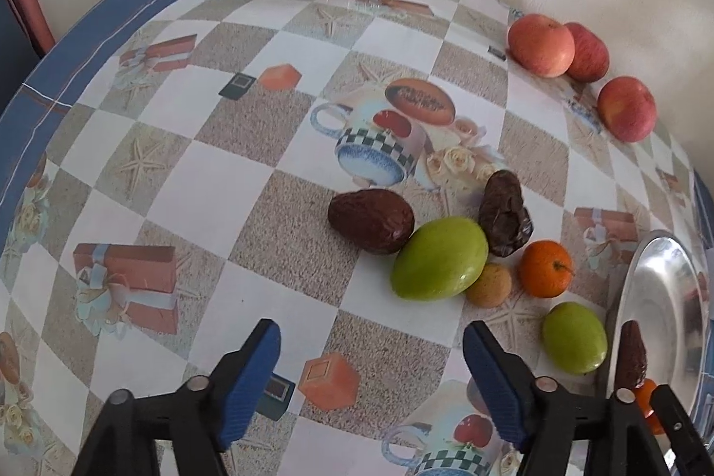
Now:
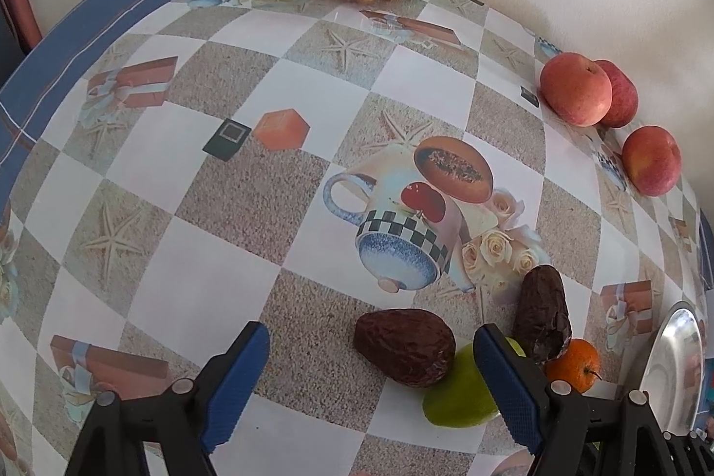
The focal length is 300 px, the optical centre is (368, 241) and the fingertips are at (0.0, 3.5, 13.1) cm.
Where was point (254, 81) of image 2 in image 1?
[259, 47]
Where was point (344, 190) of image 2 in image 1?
[326, 115]
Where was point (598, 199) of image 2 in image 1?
[566, 134]
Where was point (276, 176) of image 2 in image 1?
[274, 107]
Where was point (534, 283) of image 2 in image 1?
[492, 182]
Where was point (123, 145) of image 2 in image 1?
[153, 97]
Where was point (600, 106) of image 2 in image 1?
[562, 55]
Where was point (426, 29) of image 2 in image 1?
[404, 5]
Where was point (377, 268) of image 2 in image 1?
[352, 169]
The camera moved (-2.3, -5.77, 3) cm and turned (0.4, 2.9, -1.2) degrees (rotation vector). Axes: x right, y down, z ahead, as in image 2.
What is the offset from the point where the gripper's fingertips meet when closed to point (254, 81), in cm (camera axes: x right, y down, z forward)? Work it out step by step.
Same point in image 1: (259, 47)
Lens distortion: too large to triangulate
Depth ~ 16.5 cm
Right of the camera ~ -7.4 cm
Down from the camera ~ -10.5 cm
From the fingertips = (right, down, depth) - fingertips = (-7.4, -10.5, 16.5) - (0.0, 3.5, 13.1) = (-7.4, -14.0, 3.4) cm
If I closed now, would that point be between the fingertips? no
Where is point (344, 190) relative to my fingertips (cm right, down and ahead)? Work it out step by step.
Same point in image 1: (326, 115)
Lens distortion: too large to triangulate
Depth ~ 15.8 cm
Right of the camera = (x - centre x) * depth / focal length = (344 - 368) * 15.8 / 300 = -1.3 cm
Down from the camera = (y - centre y) * depth / focal length = (190 - 241) * 15.8 / 300 = -2.7 cm
From the fingertips = (right, down, depth) - fingertips = (-1.3, -2.7, 15.8) - (0.0, 3.5, 13.1) = (-1.3, -6.2, 2.7) cm
If I closed now, would that point be between the fingertips? no
